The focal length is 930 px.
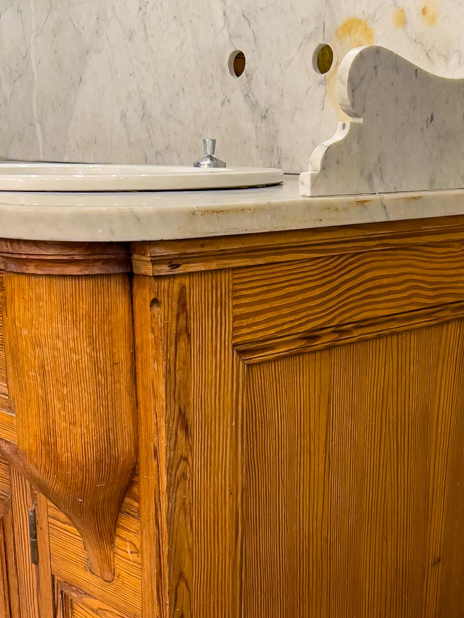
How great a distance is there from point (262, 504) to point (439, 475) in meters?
0.39

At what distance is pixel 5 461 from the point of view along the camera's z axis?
4.25 feet

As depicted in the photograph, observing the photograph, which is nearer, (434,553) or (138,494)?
(138,494)

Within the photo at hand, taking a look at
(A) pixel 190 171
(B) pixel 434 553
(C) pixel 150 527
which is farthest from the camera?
(B) pixel 434 553

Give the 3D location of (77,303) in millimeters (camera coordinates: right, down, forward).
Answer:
(-156, -4, 959)

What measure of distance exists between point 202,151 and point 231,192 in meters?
0.62

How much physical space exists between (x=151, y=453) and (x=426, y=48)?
0.82 meters

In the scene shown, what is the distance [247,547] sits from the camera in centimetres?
115

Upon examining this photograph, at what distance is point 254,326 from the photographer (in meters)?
1.09

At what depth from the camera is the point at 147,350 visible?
100 cm

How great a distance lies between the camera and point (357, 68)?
114 cm

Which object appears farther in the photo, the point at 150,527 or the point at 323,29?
the point at 323,29

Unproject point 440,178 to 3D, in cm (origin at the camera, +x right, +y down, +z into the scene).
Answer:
(28, -18, 129)

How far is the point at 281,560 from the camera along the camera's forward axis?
3.95ft

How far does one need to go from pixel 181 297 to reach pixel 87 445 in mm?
188

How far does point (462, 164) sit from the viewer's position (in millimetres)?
1325

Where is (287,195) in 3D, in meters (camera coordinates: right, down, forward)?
(0.07, -0.13, 1.15)

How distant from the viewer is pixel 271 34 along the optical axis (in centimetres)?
170

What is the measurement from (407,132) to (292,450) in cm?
44

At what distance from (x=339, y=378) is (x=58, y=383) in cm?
41

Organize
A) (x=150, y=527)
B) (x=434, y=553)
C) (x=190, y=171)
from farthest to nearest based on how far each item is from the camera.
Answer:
(x=434, y=553) → (x=190, y=171) → (x=150, y=527)

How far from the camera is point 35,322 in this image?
967mm

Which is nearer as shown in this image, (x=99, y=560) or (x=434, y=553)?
(x=99, y=560)
